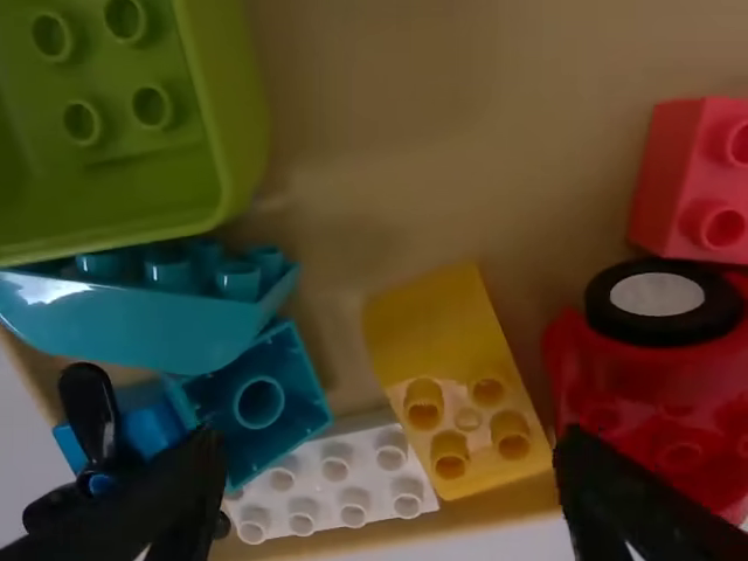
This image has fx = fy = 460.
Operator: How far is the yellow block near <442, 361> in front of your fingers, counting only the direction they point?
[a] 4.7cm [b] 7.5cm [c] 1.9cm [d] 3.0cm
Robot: [c]
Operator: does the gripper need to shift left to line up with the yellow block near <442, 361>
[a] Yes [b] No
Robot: [b]
